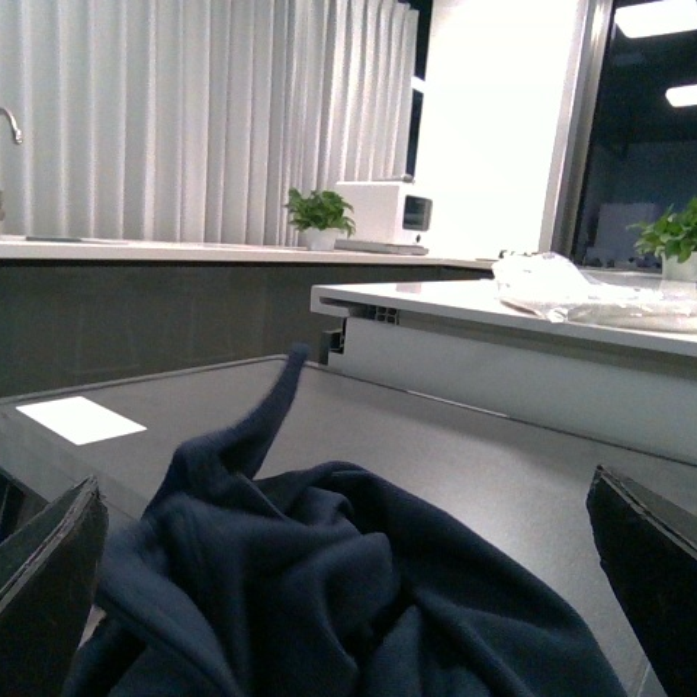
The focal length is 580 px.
**Question:** What is the fingertip distance to the bunched navy clothes located at (x=315, y=580)? Round it.
**Answer:** 5 inches.

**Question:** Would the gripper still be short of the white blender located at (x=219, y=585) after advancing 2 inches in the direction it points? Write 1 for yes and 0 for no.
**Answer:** Not in the image.

